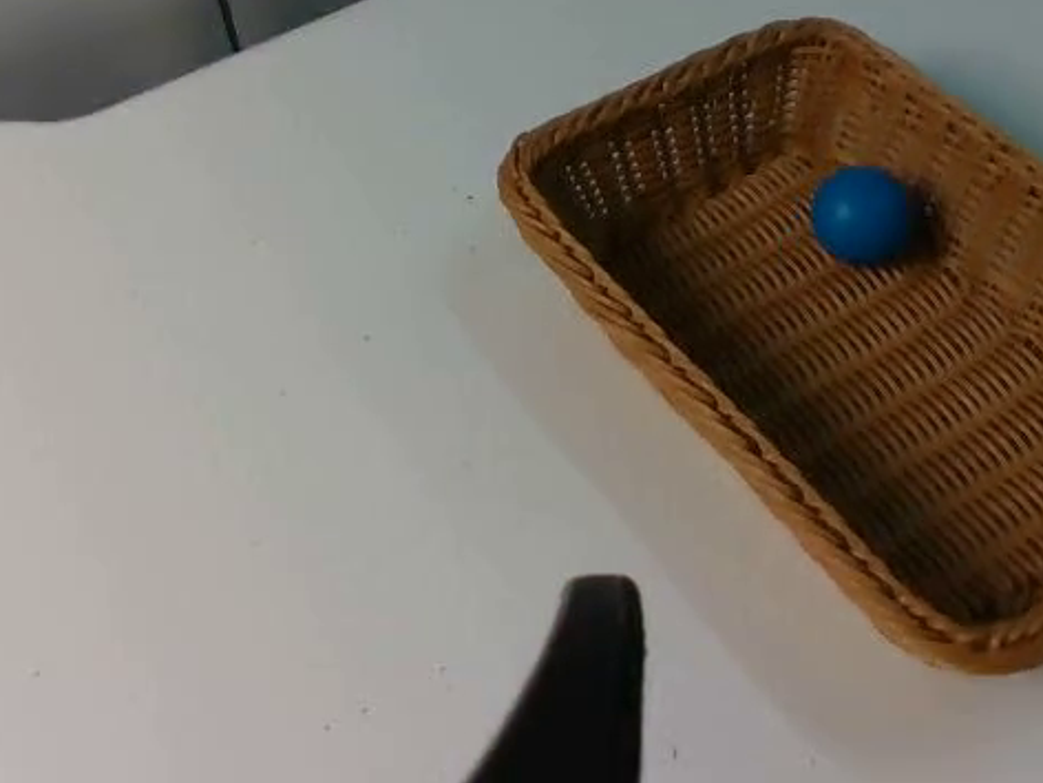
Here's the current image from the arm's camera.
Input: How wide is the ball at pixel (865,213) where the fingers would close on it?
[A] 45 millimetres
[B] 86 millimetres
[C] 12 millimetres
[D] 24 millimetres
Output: A
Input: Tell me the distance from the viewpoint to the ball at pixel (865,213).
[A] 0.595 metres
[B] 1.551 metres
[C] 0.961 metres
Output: A
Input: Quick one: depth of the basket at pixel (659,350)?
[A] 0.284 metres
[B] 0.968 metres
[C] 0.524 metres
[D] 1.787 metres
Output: C
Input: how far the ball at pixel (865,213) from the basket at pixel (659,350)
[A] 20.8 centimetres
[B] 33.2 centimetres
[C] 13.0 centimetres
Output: C
